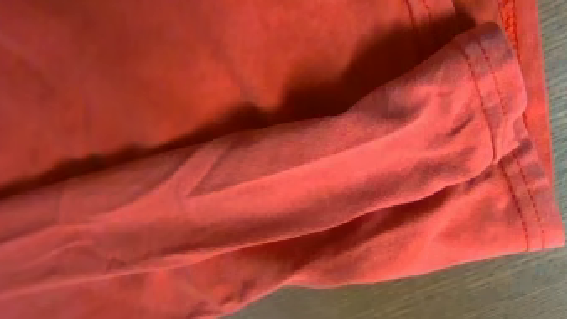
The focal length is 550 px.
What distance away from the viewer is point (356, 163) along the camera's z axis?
21.0cm

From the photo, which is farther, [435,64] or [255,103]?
[255,103]

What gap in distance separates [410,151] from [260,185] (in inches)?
2.40

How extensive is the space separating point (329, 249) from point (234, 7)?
0.102 meters

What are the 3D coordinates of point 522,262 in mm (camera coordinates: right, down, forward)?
(106, 46, 227)

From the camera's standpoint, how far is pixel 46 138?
9.45 inches

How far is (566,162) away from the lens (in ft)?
0.685

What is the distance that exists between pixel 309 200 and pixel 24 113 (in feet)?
0.397

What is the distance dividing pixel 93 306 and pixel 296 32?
15.3 centimetres

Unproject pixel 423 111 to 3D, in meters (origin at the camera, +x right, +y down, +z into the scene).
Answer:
(0.051, -0.017, 0.192)

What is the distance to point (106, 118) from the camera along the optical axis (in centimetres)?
23.3

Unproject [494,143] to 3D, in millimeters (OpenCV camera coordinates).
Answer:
(78, -6, 194)

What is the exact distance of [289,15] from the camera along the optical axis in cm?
20.7

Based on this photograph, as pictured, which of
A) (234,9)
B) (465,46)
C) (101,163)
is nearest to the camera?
(465,46)

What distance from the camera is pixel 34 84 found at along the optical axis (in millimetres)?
234

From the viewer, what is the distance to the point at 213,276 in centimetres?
24.2

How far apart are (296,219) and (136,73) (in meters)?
0.085

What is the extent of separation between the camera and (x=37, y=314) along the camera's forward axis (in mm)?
265

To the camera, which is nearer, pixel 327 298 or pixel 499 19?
pixel 499 19

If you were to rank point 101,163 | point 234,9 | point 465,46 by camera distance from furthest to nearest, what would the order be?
point 101,163 → point 234,9 → point 465,46

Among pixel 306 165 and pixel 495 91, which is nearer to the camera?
pixel 495 91

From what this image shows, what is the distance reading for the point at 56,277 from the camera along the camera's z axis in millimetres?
254

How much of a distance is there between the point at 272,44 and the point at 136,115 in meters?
0.063
